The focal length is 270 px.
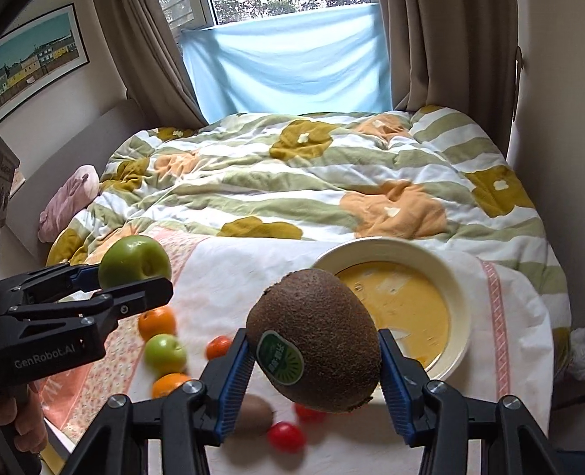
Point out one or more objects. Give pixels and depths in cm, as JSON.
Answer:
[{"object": "bowl", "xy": [461, 314], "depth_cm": 23.6}, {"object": "kiwi", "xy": [314, 340], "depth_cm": 8.6}]

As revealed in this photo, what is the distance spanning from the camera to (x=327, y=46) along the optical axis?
113.0 centimetres

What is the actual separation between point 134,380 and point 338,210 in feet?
1.908

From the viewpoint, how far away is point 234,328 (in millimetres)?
313

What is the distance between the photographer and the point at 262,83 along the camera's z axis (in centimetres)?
136.0

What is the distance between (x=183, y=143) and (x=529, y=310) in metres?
1.461

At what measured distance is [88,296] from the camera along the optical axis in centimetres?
27.9

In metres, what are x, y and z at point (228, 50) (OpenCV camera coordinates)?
(-0.388, -1.088, 1.241)

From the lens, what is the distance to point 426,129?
902 mm

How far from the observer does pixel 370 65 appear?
113.8 centimetres

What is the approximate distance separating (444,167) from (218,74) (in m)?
1.368

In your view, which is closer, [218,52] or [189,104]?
[218,52]

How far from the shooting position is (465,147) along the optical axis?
0.767 m

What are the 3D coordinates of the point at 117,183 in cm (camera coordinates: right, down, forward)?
(-78.4, -26.1, 100.1)

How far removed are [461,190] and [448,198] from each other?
5.5cm

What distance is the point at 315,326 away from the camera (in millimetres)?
88

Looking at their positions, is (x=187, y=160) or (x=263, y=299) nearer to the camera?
(x=263, y=299)

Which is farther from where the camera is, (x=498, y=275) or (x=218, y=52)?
(x=218, y=52)
